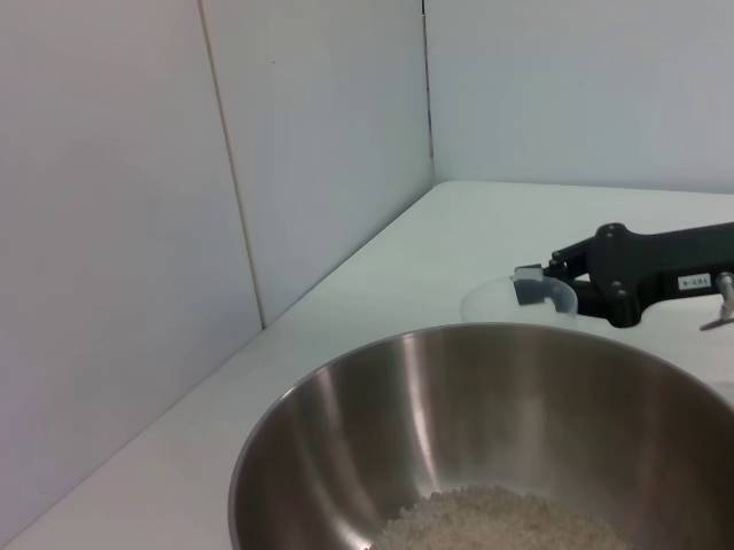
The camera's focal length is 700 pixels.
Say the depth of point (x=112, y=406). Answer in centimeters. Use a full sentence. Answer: From where the picture was taken, point (x=112, y=406) is about 45.9 cm away.
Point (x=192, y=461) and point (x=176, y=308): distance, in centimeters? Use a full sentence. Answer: Measured in 3D, the distance from point (x=192, y=461) to point (x=176, y=308) is 10.9 cm.
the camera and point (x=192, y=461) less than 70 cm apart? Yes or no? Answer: Yes.
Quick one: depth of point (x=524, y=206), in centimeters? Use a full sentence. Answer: The estimated depth of point (x=524, y=206) from the camera is 78.0 cm.
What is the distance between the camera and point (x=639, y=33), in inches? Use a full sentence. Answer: From the viewpoint of this photo, point (x=639, y=33) is 28.1 in away.
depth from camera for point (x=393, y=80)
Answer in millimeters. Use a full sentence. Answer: The estimated depth of point (x=393, y=80) from the camera is 754 mm.
